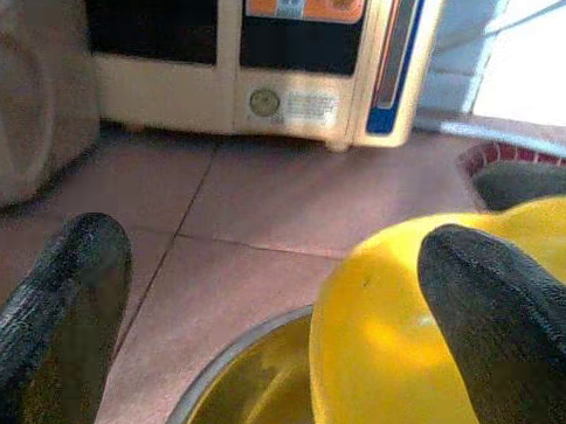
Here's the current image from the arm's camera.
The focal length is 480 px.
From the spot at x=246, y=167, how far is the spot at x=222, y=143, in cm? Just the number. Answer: 3.9
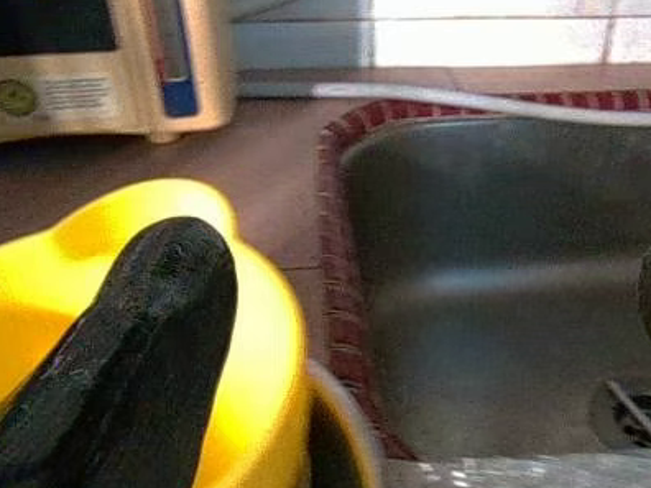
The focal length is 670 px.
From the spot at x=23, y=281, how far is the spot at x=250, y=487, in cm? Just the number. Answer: 10.1
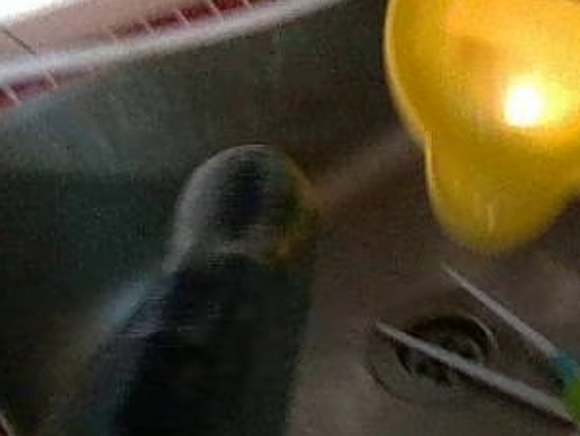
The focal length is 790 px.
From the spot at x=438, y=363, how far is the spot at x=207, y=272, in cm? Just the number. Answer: 35.5
